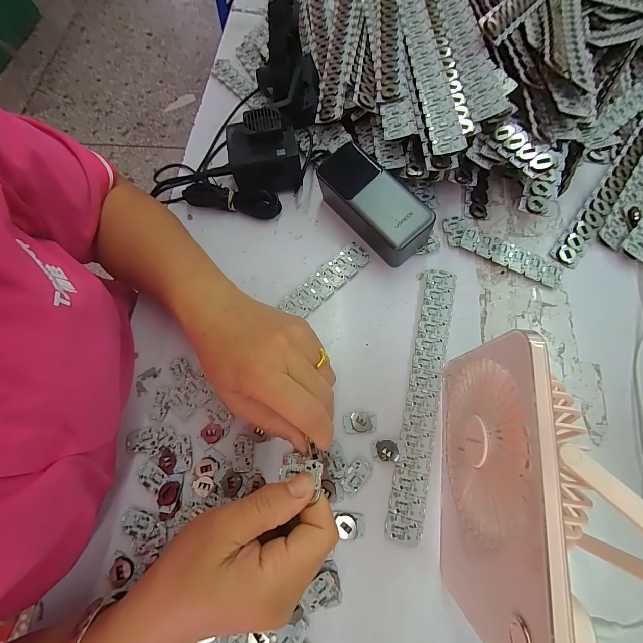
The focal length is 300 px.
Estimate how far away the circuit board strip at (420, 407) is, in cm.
28.3
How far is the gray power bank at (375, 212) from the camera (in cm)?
31.9
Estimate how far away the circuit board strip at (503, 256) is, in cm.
32.3
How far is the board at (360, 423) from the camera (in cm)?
27.7
